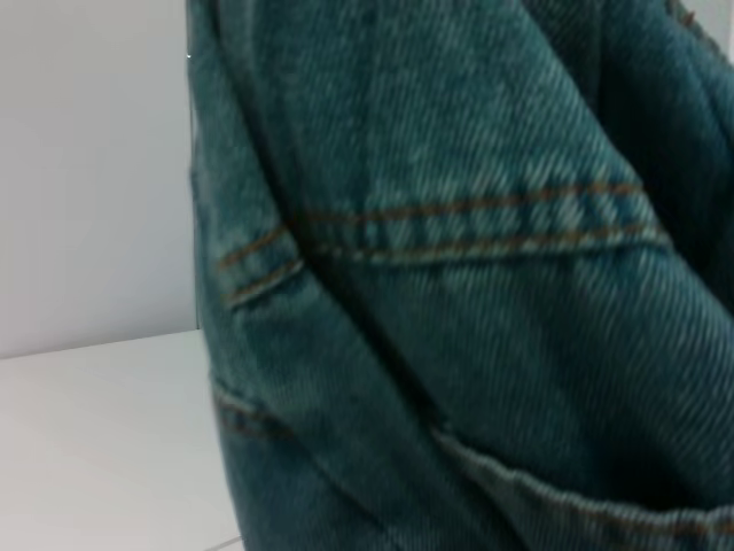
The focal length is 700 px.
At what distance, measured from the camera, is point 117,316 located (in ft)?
3.286

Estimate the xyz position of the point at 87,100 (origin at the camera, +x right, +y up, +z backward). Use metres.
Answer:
(-0.357, 0.237, -0.931)

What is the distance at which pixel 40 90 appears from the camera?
0.885 metres

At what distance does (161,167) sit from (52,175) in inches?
6.23

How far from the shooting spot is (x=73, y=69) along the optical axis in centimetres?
91.2

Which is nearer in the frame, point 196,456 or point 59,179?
point 196,456

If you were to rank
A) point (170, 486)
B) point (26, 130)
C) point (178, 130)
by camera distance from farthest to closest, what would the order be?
1. point (178, 130)
2. point (26, 130)
3. point (170, 486)

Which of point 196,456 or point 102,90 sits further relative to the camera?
point 102,90

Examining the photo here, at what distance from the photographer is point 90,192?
951 millimetres

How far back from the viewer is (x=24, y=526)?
44.0 cm

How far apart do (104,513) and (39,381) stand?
0.361 metres

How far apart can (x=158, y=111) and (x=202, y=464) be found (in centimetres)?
62.6

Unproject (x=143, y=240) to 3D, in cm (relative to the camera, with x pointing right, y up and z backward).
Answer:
(-31.1, 5.7, -101.9)

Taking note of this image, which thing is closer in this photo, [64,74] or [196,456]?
[196,456]

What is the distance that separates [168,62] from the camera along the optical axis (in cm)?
100.3

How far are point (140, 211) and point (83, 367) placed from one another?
0.899ft

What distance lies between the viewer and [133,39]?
960 millimetres

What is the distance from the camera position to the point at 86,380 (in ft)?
2.536

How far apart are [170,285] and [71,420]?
0.437m

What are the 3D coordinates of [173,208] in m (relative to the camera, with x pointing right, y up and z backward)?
(-0.275, 0.107, -1.047)

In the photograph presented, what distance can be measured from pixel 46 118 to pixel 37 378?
336 millimetres

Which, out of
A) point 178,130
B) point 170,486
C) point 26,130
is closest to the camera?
point 170,486

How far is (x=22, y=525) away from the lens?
44.0cm
